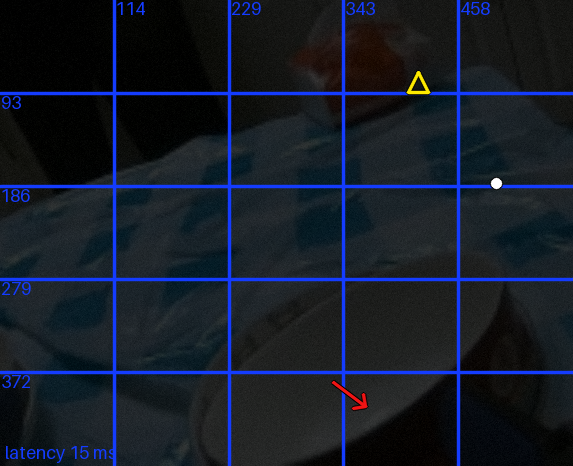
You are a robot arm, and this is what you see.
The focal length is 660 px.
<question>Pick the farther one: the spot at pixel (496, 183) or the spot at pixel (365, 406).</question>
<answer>the spot at pixel (496, 183)</answer>
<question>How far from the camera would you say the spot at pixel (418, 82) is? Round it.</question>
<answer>0.56 m</answer>
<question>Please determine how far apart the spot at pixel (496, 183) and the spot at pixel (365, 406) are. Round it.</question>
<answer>0.21 m</answer>
